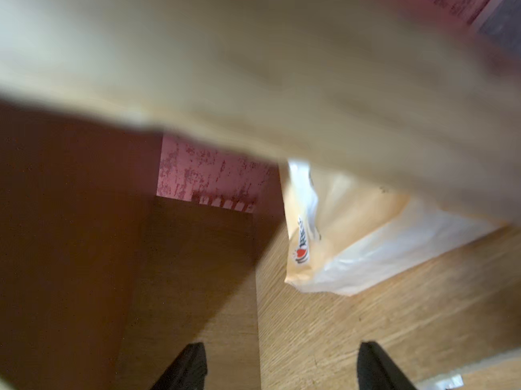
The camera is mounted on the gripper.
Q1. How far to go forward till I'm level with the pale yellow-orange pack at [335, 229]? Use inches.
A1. 1.5 in.

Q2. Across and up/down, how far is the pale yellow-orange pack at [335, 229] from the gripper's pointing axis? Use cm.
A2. Right by 2.4 cm; up by 2.7 cm.

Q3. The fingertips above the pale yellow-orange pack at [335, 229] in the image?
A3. No.

